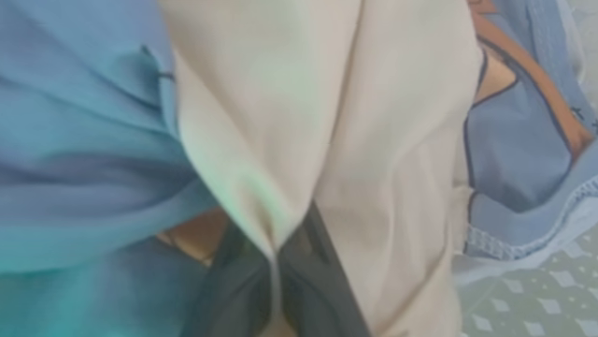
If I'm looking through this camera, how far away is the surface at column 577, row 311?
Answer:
That's 153 mm.
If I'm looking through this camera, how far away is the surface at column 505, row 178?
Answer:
That's 113 mm.
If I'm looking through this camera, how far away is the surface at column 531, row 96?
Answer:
That's 112 mm.
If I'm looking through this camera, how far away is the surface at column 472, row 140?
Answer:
That's 112 mm.
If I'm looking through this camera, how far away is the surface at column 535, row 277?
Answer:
That's 165 mm.
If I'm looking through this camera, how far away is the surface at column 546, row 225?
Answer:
That's 113 mm.
